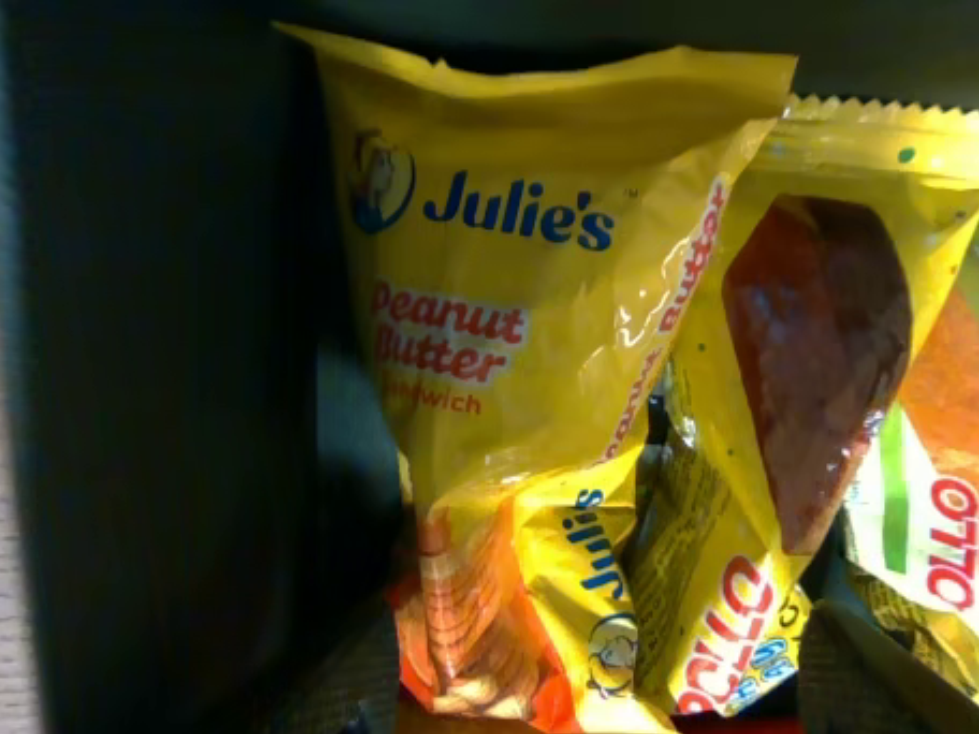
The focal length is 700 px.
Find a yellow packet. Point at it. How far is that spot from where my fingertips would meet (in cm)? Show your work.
Where the fingertips would meet: at (586, 633), depth ≈ 9.5 cm
Yellow packet: at (533, 185), depth ≈ 8.1 cm
Ahead = object depth - fingertip depth = 8.1 - 9.5 = -1.4 cm
Right of the fingertips ≈ -0.6 cm
Down from the fingertips ≈ -5.7 cm
Total distance = √(ahead² + right² + down²) = √((-1.4)² + (-0.6)² + (-5.7)²) = 5.9 cm
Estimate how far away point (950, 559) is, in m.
0.113
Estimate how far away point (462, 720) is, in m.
0.104
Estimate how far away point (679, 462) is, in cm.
10.6
